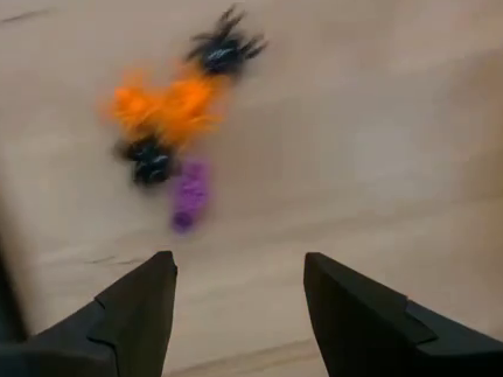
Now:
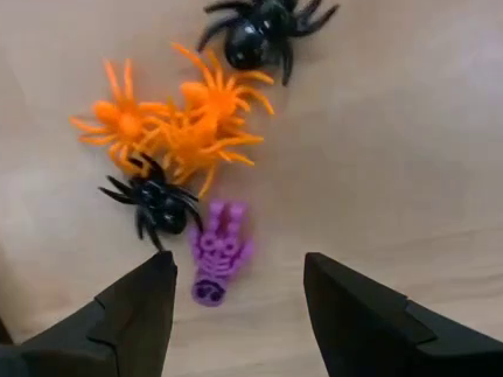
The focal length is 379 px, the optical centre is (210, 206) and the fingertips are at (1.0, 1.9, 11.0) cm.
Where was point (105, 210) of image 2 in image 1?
[109, 165]
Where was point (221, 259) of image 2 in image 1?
[193, 197]
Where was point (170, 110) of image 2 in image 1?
[165, 97]
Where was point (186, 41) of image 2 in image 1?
[177, 57]
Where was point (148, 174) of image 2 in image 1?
[146, 138]
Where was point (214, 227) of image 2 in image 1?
[189, 173]
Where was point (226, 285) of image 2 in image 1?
[195, 217]
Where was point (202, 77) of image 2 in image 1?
[187, 77]
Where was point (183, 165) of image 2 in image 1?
[170, 132]
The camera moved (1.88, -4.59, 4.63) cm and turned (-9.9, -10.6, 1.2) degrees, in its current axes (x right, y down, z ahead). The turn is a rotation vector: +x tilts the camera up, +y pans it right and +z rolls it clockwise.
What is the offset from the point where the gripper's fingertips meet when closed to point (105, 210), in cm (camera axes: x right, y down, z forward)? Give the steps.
Same point in image 1: (109, 165)
Lens distortion: small
Without the rotation = (109, 165) rotated by (9.9, 10.6, -1.2) degrees = (178, 100)
Parallax in y = 100 - 210 = -110 px
Pixels from centre = 100 - 206 = -106 px
Depth = (focal length × move down - pixels from centre × move ahead) / parallax = (379 × (-4.59) - (-106) × 4.63) / (-110) = (-1739.61 - (-490.78)) / (-110) = -1248.83 / (-110) = 11.4 cm
Right of the camera = (x - centre x) × depth / focal length = (105 - 210) × 11.4 / 379 = -3.2 cm
Down from the camera = (y - centre y) × depth / focal length = (210 - 206) × 11.4 / 379 = 0.1 cm
From the fingertips = (right, down, depth) - fingertips = (-3.2, 0.1, 11.4) - (1.0, 1.9, 11.0) = (-4.2, -1.8, 0.4) cm
Is that point where the fingertips would close? maybe
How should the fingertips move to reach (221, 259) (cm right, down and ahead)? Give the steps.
Same point in image 1: (193, 197)
Lens distortion: small
Without the rotation = (193, 197) rotated by (9.9, 10.6, -1.2) degrees = (263, 130)
Parallax in y = 130 - 259 = -129 px
Pixels from centre = 130 - 206 = -76 px
Depth = (focal length × move down - pixels from centre × move ahead) / parallax = (379 × (-4.59) - (-76) × 4.63) / (-129) = (-1739.61 - (-351.88)) / (-129) = -1387.73 / (-129) = 10.8 cm
Right of the camera = (x - centre x) × depth / focal length = (221 - 210) × 10.8 / 379 = 0.3 cm
Down from the camera = (y - centre y) × depth / focal length = (259 - 206) × 10.8 / 379 = 1.5 cm
From the fingertips = (right, down, depth) - fingertips = (0.3, 1.5, 10.8) - (1.0, 1.9, 11.0) = (-0.7, -0.4, -0.2) cm
Is that point where the fingertips would close? yes
